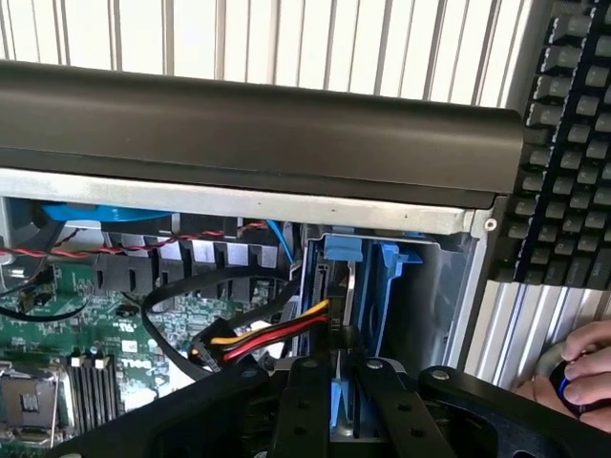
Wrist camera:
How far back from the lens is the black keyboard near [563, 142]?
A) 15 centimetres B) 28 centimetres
B

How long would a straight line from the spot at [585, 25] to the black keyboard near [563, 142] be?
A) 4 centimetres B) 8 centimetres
B

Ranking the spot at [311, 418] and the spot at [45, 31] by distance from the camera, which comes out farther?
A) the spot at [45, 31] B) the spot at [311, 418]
A

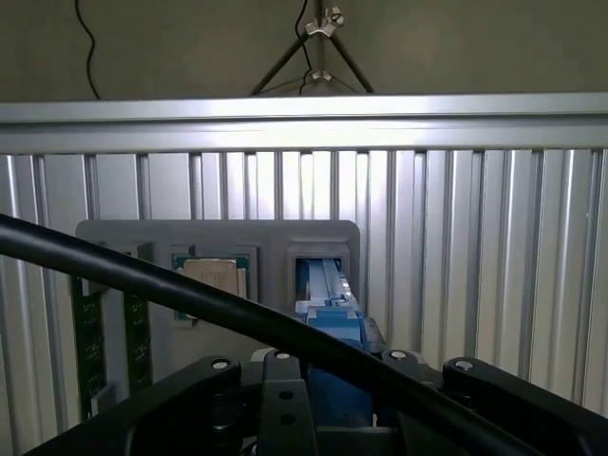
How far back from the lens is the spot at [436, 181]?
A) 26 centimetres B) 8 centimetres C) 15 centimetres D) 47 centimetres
A

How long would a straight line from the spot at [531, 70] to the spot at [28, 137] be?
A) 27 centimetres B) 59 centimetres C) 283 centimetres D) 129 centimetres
D

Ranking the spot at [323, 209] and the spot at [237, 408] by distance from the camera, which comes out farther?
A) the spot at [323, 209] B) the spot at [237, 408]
A

